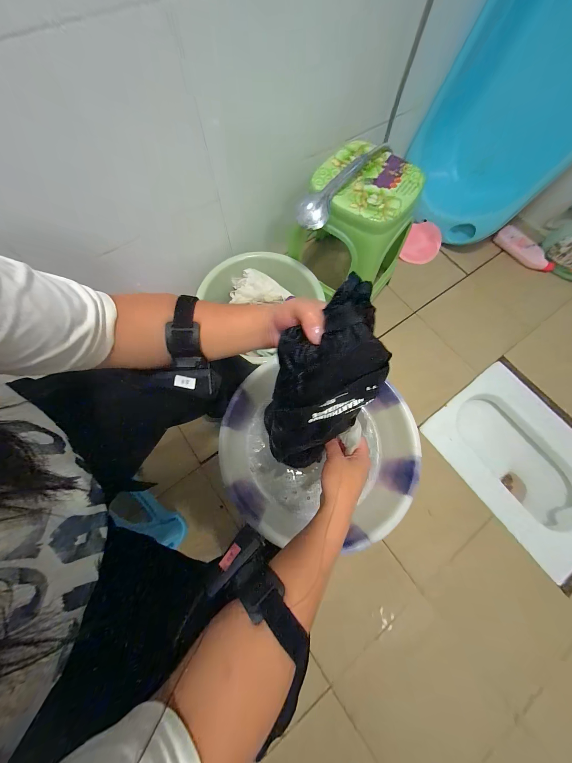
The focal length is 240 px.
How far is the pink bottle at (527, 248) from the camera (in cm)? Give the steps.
Opposite edges: (500, 230), (550, 271)
True size ≈ 24.5 cm
Size in the image = √((550 − 500)² + (271 − 230)²) = 65 px
Distance from the camera = focal length × true size / size in the image = 240 × 24.5 / 65 = 90.5 cm
